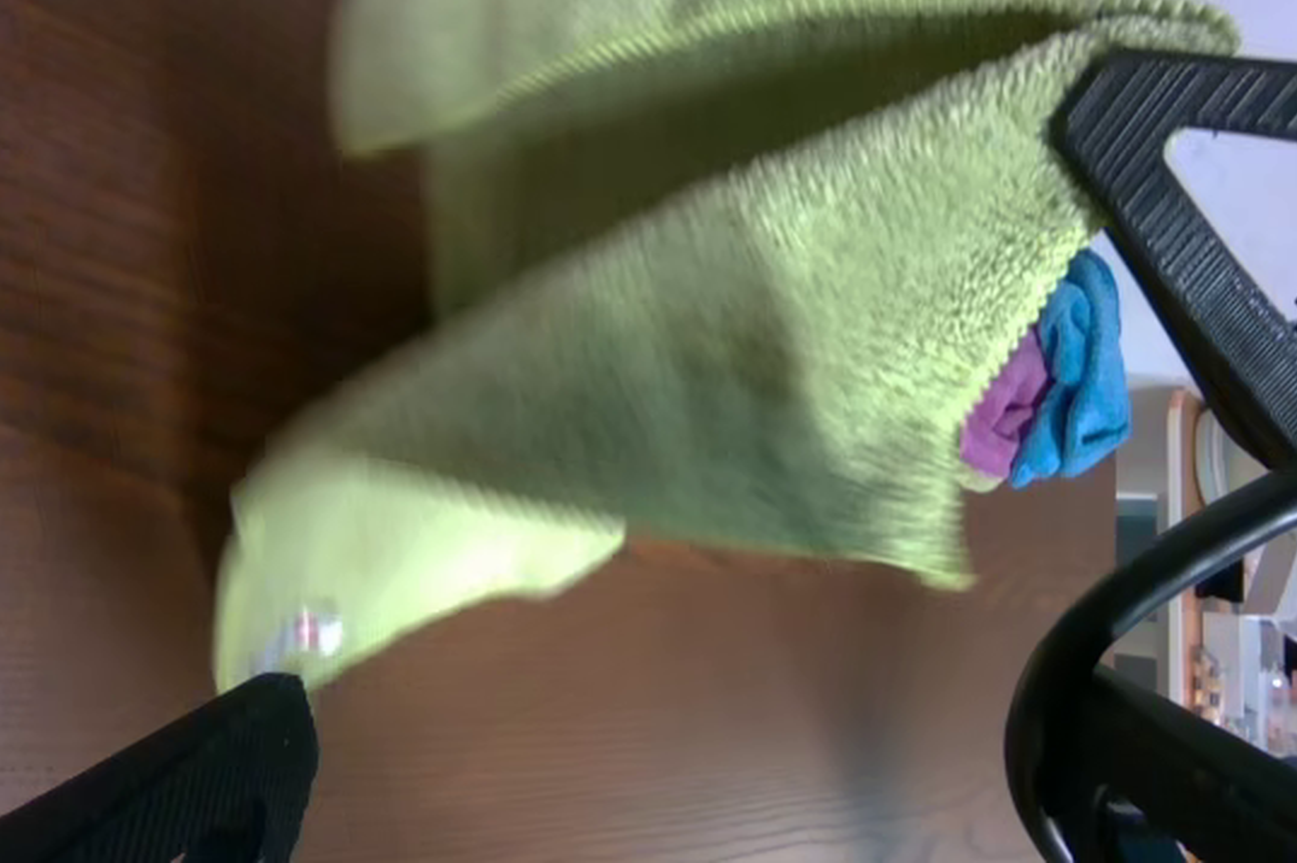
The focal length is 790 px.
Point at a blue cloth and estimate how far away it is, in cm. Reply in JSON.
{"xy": [1081, 425], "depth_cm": 61.1}
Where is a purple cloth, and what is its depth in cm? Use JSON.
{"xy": [1001, 415], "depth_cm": 62.6}
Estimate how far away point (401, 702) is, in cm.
30.5
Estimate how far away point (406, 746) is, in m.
0.305
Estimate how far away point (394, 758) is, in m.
0.302
